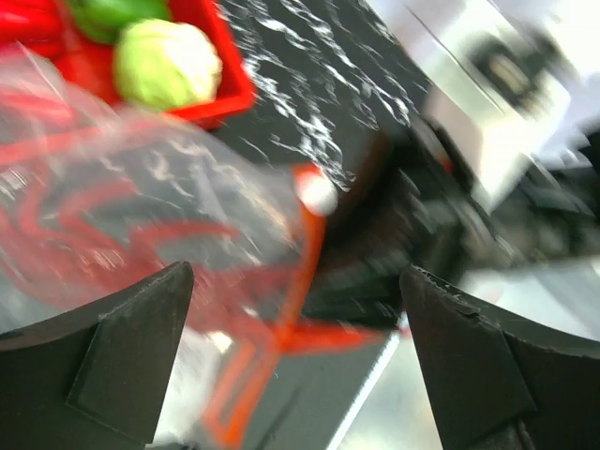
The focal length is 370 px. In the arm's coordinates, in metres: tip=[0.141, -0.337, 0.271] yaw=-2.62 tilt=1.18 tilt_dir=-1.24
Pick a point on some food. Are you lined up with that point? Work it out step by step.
Food: pixel (167, 63)
Spot straight below the gripper: (250, 289)
Error right in the image ≈ -0.054 m
Error up in the image ≈ 0.204 m
Image right, in the arm's axes = (cos(yaw), sin(yaw)) = (cos(-2.62), sin(-2.62)) = (-0.867, -0.498)
Image up, in the arm's axes = (-sin(yaw), cos(yaw)) = (0.498, -0.867)
Move = error right × image right + error up × image up = -0.054 × (-0.867, -0.498) + 0.204 × (0.498, -0.867) = (0.148, -0.150) m
Goal = tip + move = (0.141, -0.337) + (0.148, -0.150) = (0.289, -0.487) m
Length of the move = √(0.148² + (-0.150)²) = 0.211 m
Lined up (within 0.02 m)? 0.211 ≥ 0.02, so no
